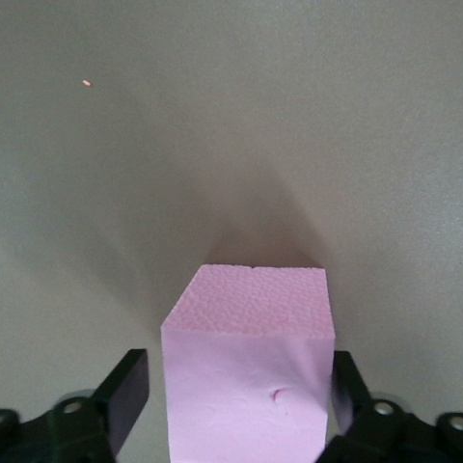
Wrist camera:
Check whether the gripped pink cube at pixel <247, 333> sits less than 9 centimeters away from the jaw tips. Yep
